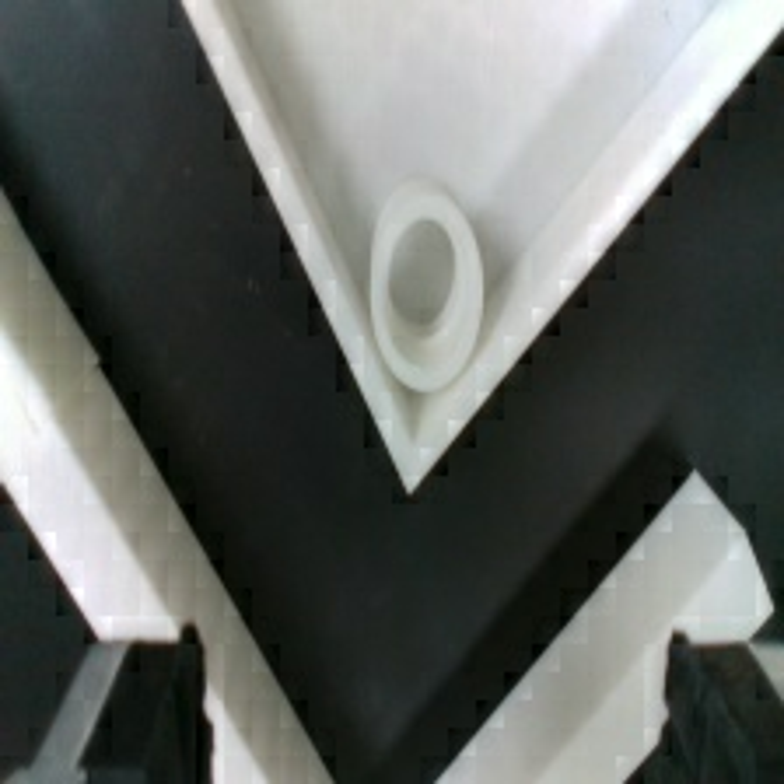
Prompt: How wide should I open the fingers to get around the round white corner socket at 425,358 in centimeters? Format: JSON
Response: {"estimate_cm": 3.1}

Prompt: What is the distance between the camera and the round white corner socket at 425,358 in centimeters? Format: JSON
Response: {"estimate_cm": 16.5}

